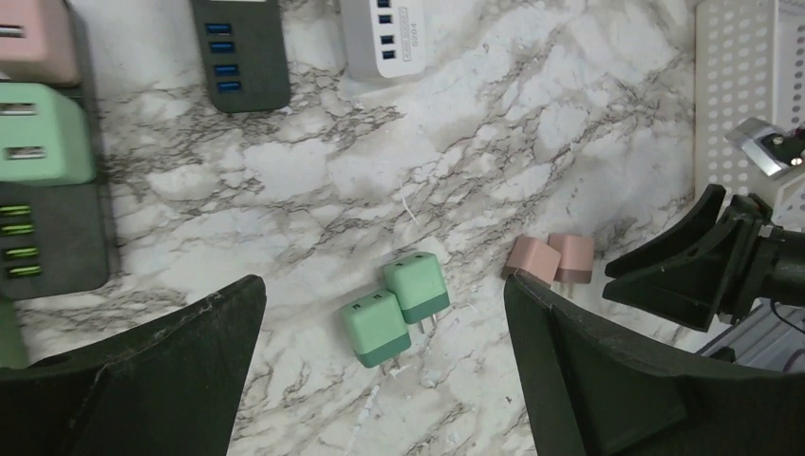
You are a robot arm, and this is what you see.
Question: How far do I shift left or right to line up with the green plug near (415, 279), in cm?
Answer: Around 1.5 cm to the right.

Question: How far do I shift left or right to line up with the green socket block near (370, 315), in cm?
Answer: Around 1.8 cm to the left.

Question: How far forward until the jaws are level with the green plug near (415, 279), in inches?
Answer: Estimated 3.7 in.

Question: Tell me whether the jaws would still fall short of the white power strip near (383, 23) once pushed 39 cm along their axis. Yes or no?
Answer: no

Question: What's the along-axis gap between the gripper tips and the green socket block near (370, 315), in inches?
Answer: 2.6 in more.

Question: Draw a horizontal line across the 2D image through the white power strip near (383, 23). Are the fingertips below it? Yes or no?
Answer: Yes.

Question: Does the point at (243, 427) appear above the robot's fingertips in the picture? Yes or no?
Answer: No.

